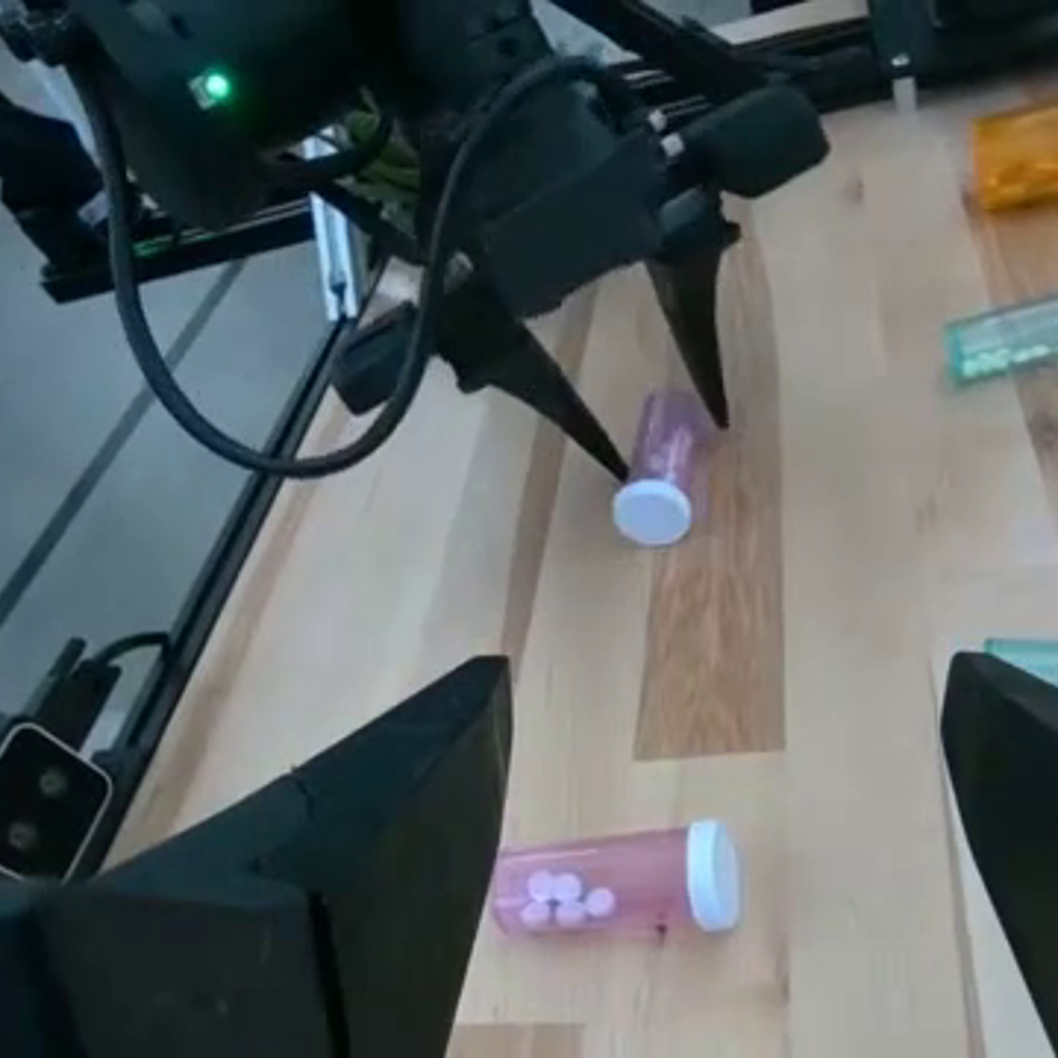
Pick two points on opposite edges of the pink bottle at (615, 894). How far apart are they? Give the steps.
Real size ≈ 2.5 cm
Edge pixels: (614, 840), (616, 931)
Size in pixels = √((616 − 614)² + (931 − 840)²) = 91 px
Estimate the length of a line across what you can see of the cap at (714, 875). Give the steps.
Real size ≈ 2.6 cm
Edge pixels: (714, 821), (714, 930)
Size in pixels = 930 − 821 = 109 px
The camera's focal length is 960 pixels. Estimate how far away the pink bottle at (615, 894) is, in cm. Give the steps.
Depth = focal length × real size / size in pixels = 960 × 2.5 / 91 = 26.4 cm
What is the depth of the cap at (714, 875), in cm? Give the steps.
Depth = focal length × real size / size in pixels = 960 × 2.6 / 109 = 22.9 cm
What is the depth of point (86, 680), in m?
0.336
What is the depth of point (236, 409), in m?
2.219
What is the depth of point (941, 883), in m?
0.238
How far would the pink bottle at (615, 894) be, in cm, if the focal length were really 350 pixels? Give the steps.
Depth = focal length × real size / size in pixels = 350 × 2.5 / 91 = 9.6 cm
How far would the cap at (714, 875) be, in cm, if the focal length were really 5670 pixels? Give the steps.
Depth = focal length × real size / size in pixels = 5670 × 2.6 / 109 = 135.2 cm
